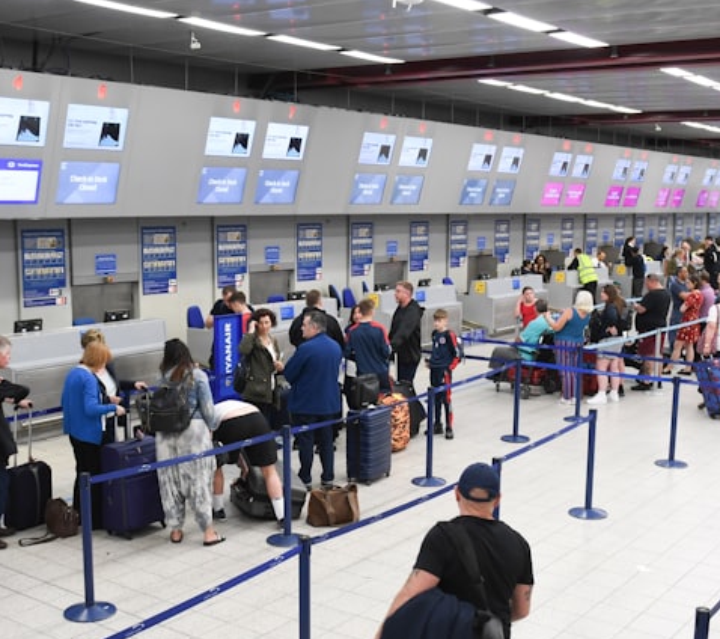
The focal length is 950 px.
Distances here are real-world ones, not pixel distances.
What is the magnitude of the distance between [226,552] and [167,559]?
418 millimetres

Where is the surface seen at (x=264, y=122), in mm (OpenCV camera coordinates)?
(-1270, -2604, 12795)

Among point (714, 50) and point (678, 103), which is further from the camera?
point (678, 103)

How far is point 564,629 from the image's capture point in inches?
215

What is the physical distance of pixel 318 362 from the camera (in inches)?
312

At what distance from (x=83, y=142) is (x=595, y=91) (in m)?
8.97

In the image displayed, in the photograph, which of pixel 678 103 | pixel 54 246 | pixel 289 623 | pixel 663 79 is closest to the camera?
pixel 289 623

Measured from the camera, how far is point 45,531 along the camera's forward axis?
726 cm

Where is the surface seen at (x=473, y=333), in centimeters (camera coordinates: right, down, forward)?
(172, 22, 1440)

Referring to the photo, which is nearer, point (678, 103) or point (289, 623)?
point (289, 623)

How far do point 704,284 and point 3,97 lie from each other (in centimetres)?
975

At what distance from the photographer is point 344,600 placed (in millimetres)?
5869

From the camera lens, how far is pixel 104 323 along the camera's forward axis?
1189 cm

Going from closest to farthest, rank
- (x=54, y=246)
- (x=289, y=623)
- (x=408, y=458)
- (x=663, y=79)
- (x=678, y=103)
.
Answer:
(x=289, y=623) → (x=408, y=458) → (x=54, y=246) → (x=663, y=79) → (x=678, y=103)

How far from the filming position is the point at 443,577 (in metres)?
3.16

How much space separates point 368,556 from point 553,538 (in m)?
1.43

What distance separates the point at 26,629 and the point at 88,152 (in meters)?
6.53

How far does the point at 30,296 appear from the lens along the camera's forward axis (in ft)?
37.5

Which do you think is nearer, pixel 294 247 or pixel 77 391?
pixel 77 391

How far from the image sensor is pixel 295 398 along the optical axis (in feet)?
26.4

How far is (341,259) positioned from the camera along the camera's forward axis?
53.4 ft

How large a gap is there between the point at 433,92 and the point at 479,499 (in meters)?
14.1

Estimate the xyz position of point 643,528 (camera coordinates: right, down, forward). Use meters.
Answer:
(2.19, 1.61, 7.28)
